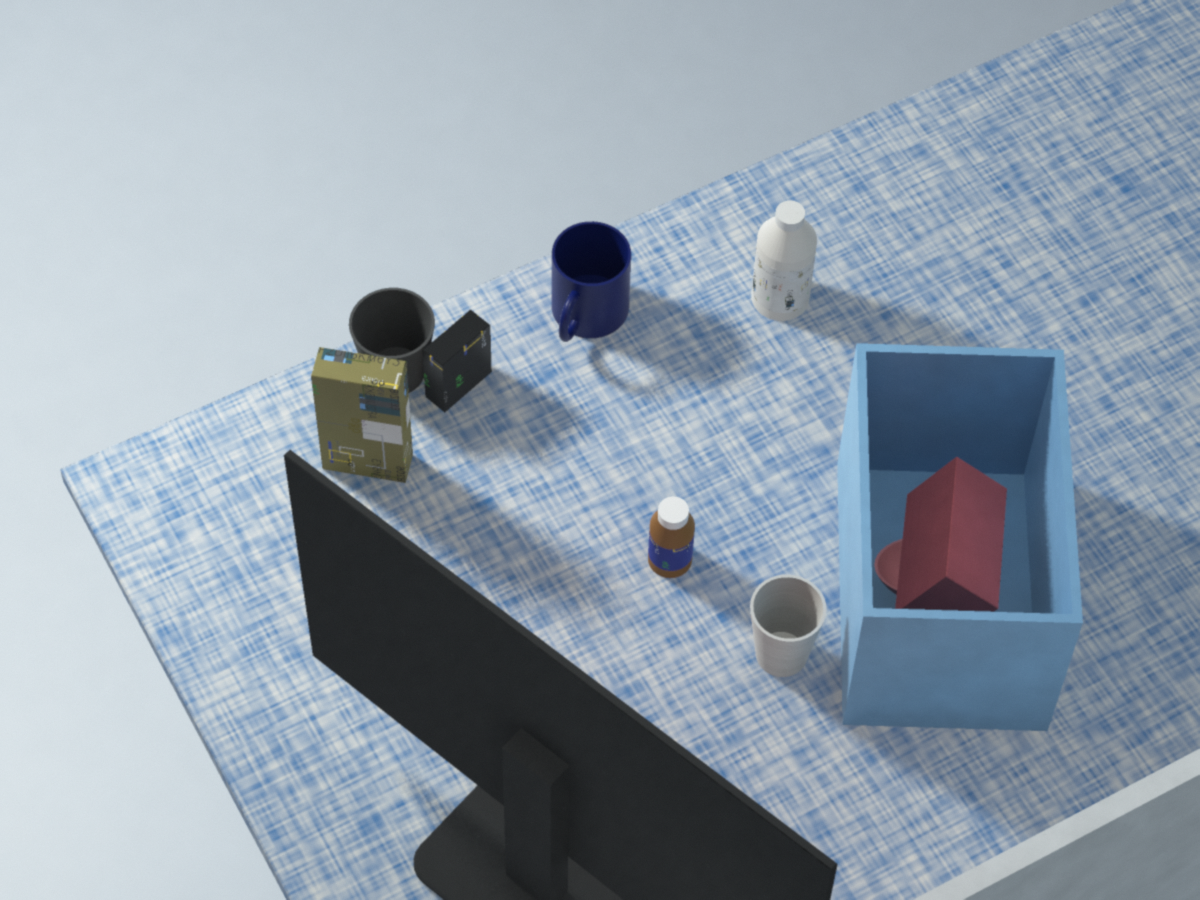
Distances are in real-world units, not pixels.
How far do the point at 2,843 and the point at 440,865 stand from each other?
1.221 metres

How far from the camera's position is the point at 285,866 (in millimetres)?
2754

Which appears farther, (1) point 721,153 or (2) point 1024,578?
(1) point 721,153

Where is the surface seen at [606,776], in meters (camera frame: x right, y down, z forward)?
(0.005, 0.276, 2.468)

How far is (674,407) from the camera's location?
9.954ft

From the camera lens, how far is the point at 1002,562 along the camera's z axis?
2.938 meters

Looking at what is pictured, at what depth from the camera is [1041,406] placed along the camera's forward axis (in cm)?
288.4

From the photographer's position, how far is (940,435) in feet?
9.626

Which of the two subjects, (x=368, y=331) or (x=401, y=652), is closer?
(x=401, y=652)

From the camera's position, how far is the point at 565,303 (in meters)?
3.002

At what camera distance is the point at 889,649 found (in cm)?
270.8

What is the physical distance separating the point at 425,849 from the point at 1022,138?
3.512ft

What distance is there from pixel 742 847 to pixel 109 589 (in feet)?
5.927

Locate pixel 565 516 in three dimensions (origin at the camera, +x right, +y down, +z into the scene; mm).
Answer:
(-35, 68, 2962)

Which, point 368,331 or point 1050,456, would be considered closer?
point 1050,456

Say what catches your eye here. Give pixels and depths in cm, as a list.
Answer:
- bottle (671,538): 286.5 cm
- box (457,360): 297.0 cm

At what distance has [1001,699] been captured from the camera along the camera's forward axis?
2787mm

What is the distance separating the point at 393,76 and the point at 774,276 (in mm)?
1577
